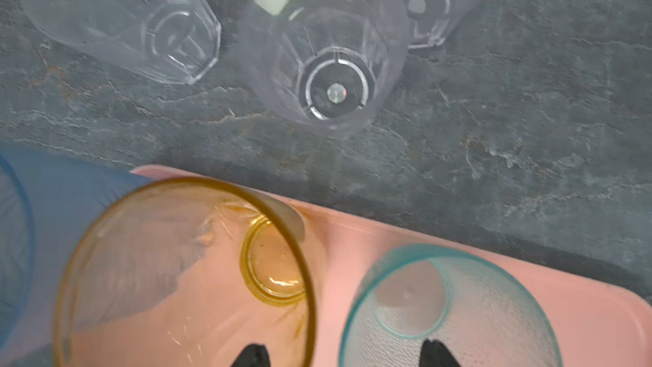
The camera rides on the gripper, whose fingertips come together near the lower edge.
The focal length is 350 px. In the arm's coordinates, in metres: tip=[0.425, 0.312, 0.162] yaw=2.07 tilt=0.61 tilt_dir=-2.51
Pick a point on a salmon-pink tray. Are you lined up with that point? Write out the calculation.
Salmon-pink tray: at (611, 334)
Spot straight below the gripper: (346, 321)
Error right in the image ≈ 0.165 m
Error up in the image ≈ -0.036 m
Image right, in the arm's axes = (cos(yaw), sin(yaw)) = (cos(2.07), sin(2.07)) = (-0.479, 0.878)
Image up, in the arm's axes = (-sin(yaw), cos(yaw)) = (-0.878, -0.479)
Move = error right × image right + error up × image up = 0.165 × (-0.479, 0.878) + (-0.036) × (-0.878, -0.479) = (-0.047, 0.162) m
New position = tip + move = (0.425, 0.312) + (-0.047, 0.162) = (0.378, 0.474) m
Length of the move = √((-0.047)² + 0.162²) = 0.169 m
Lined up (within 0.02 m)? 0.169 ≥ 0.02, so no
